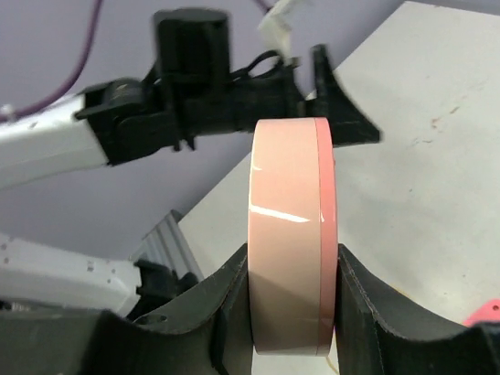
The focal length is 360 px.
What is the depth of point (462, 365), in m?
0.038
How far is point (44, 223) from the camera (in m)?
0.669
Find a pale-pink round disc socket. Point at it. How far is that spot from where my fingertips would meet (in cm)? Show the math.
Where the fingertips would meet: at (295, 252), depth: about 14.9 cm
Pale-pink round disc socket: at (292, 252), depth: about 10.8 cm
Ahead = object depth - fingertip depth = 10.8 - 14.9 = -4.1 cm
Right of the fingertips: about 0.0 cm
Down from the fingertips: about -0.5 cm
Total distance = sqrt(ahead^2 + right^2 + down^2) = sqrt((-4.1)^2 + 0.0^2 + (-0.5)^2) = 4.1 cm
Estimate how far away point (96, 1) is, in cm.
53.2
